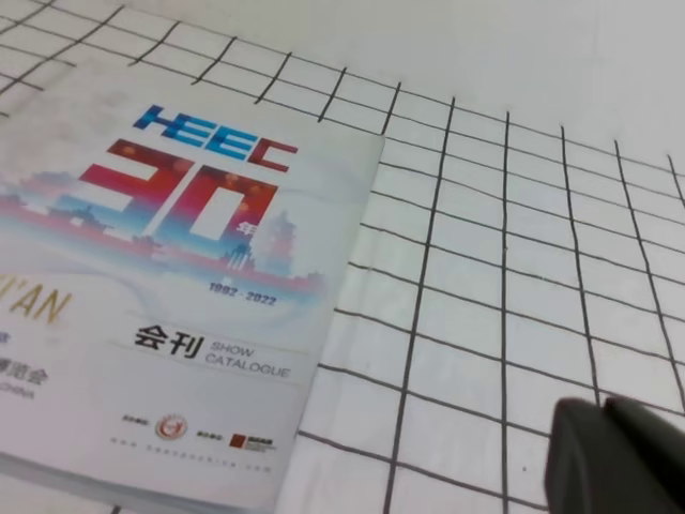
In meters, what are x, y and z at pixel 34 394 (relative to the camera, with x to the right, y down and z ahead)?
(-0.112, 0.045, 0.249)

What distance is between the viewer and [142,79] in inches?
17.77

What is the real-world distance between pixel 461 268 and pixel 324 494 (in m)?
0.175

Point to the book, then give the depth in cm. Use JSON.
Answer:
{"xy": [162, 290], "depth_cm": 30.1}

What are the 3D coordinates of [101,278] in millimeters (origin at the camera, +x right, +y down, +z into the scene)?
(-105, 1, 298)

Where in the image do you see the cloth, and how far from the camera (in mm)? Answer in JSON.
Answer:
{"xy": [503, 269], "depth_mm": 390}

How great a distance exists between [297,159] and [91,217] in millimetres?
138

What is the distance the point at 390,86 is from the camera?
54.1 cm

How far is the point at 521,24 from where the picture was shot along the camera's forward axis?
0.499m

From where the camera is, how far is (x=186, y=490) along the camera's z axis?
23.3cm

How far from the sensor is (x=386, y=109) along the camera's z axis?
0.511 meters

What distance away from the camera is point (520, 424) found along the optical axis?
30.3 centimetres

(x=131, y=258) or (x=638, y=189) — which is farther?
(x=638, y=189)

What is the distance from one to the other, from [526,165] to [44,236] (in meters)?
0.342

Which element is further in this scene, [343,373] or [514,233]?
[514,233]

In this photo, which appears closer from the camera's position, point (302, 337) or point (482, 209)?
point (302, 337)

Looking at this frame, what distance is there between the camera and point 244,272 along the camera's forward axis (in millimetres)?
323

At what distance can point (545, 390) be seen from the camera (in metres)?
0.323

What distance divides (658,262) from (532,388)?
175 millimetres
